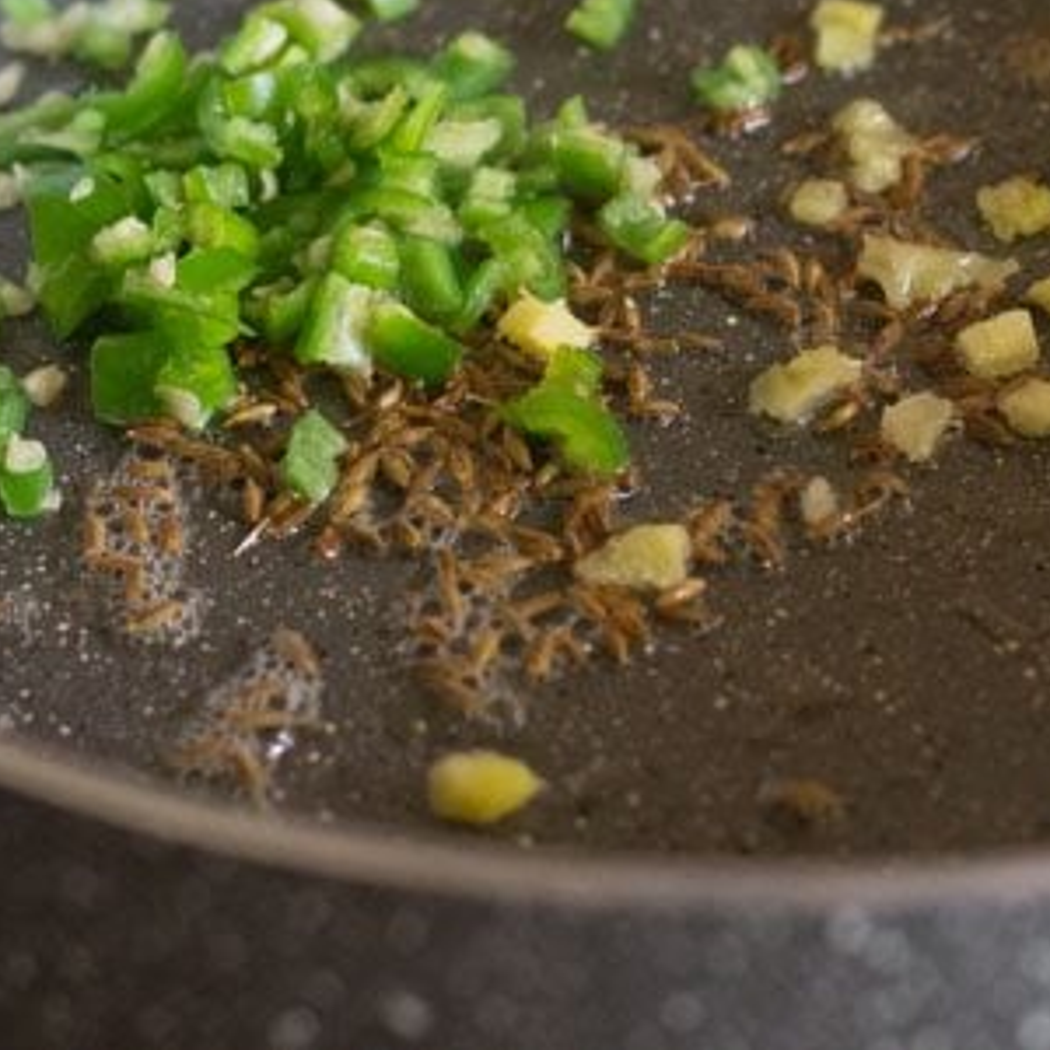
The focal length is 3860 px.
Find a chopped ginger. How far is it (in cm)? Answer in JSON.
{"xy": [925, 271], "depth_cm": 30.2}
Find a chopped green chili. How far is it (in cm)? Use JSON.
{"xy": [309, 211], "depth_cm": 30.1}
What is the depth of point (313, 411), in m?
0.29
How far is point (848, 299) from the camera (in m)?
0.30
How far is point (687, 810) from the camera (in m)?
0.27
